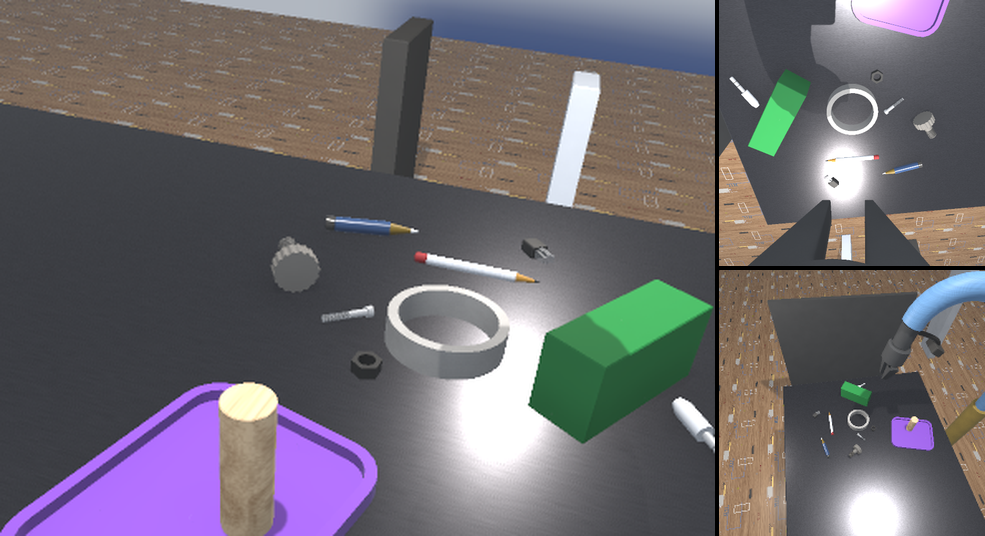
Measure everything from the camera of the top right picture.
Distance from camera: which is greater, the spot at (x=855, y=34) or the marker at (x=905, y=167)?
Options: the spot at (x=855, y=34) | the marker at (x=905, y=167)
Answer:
the marker at (x=905, y=167)
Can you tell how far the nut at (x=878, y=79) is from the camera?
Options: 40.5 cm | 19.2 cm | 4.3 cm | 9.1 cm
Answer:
40.5 cm
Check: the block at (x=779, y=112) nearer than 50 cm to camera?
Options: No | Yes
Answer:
Yes
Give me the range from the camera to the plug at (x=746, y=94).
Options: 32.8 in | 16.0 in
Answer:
16.0 in
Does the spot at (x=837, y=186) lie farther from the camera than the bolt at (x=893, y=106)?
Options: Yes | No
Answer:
Yes
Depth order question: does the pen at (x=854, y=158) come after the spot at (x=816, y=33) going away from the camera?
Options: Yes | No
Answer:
Yes
